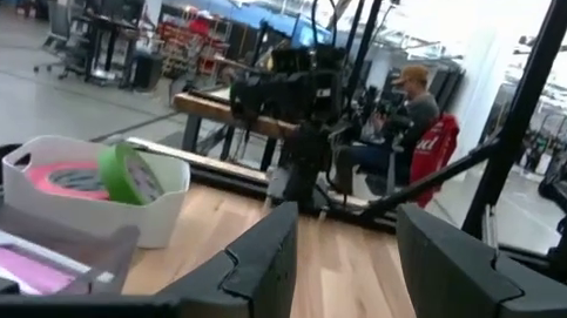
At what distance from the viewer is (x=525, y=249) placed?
2.692 ft

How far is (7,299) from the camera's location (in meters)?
0.039

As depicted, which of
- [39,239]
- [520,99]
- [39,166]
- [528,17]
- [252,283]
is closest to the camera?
[252,283]

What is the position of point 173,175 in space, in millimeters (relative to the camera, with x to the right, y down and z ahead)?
(-165, 25, 591)

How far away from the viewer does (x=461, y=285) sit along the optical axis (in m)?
0.068

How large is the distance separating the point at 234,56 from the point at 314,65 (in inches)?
177.98

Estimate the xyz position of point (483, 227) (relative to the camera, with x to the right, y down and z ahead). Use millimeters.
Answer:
(401, 137, 726)

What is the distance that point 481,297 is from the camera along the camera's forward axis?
61mm

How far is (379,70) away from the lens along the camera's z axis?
4.569 metres

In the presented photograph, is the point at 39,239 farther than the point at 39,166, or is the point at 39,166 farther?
the point at 39,166

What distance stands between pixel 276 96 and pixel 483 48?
454.4cm

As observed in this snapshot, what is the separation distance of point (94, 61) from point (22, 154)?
5.259 meters

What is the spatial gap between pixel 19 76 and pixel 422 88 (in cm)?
484.4

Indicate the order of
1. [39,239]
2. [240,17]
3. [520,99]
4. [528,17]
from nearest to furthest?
1. [39,239]
2. [520,99]
3. [528,17]
4. [240,17]

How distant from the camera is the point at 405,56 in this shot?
14.755 ft

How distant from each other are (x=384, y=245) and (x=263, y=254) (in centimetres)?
66.4

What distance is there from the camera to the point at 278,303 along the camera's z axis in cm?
7.6

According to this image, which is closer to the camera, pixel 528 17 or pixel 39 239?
pixel 39 239

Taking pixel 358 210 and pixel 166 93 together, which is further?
pixel 166 93

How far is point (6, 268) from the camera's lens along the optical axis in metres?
0.342

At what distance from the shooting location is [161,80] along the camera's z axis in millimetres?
5132

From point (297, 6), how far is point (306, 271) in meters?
4.616

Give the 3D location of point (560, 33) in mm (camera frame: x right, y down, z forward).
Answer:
(499, -227, 637)
